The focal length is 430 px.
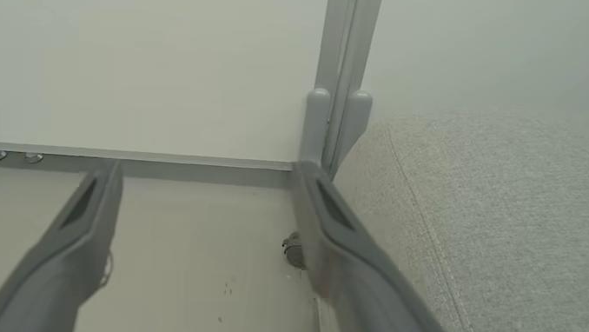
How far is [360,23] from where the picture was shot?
702 millimetres

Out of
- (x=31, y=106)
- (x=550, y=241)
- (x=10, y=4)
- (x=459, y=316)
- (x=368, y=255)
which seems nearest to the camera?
(x=368, y=255)

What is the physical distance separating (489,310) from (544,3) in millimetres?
581

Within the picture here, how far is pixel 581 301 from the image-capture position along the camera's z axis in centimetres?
29.2

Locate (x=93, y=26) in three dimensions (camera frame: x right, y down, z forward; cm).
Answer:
(-33.6, -23.7, 65.7)

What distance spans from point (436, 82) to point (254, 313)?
1.558 feet

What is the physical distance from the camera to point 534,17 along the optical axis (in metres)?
0.719

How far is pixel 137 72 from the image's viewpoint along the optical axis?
712 mm

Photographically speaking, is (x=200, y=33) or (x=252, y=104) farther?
(x=252, y=104)

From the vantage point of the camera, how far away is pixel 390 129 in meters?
0.490

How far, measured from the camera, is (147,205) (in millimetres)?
799

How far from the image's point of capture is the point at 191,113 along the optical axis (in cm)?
76.9

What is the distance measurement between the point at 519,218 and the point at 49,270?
34.4cm

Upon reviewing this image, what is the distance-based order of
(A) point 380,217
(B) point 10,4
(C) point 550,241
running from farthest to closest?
(B) point 10,4 → (A) point 380,217 → (C) point 550,241

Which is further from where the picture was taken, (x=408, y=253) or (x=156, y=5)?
(x=156, y=5)

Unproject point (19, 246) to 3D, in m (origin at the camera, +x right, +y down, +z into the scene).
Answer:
(-0.473, 0.145, 0.665)

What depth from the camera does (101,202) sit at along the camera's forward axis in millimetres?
88

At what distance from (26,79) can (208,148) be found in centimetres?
36.9

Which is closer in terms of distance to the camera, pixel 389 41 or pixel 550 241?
pixel 550 241

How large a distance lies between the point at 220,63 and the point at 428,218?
1.538 feet

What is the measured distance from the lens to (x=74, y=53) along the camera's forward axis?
0.678m

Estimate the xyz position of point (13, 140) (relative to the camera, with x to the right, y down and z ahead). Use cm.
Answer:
(-56.8, -4.8, 76.7)

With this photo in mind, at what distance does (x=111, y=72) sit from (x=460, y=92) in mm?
597
